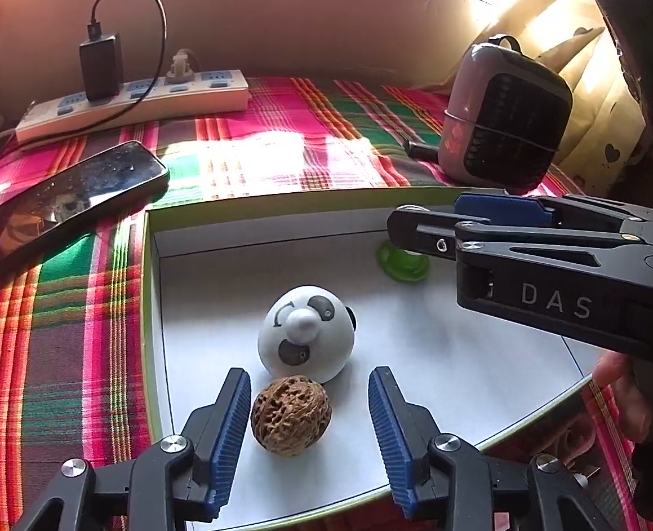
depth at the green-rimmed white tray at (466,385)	15.9 cm
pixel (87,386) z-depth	12.3 cm
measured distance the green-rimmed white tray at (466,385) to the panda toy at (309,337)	8.8 cm
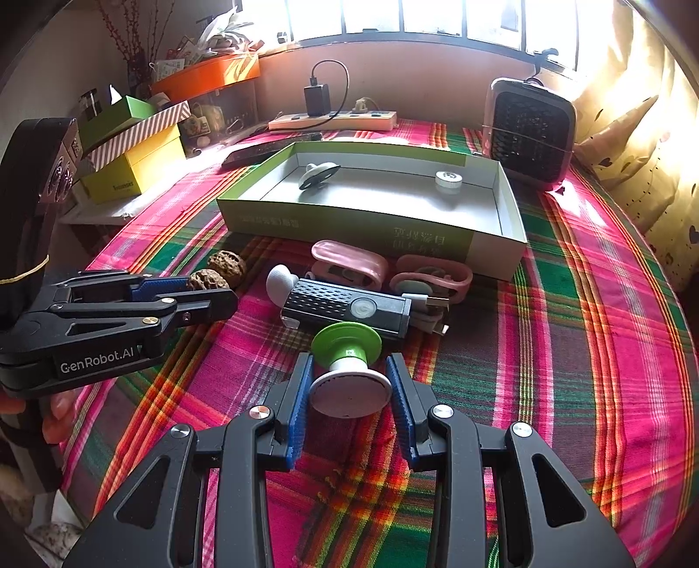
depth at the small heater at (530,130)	20.9 cm
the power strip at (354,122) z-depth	41.8 cm
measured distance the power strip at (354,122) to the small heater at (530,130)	31.2 cm
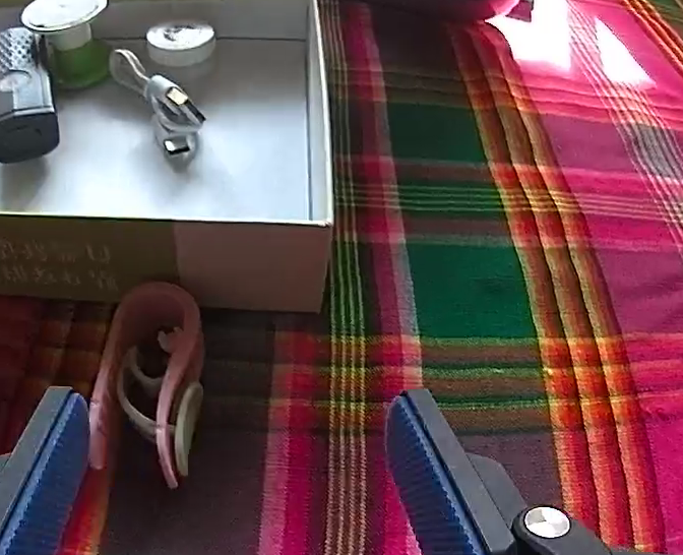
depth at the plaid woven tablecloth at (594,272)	19.5 cm
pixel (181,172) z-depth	20.0 cm
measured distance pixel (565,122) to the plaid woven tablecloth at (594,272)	8.2 cm
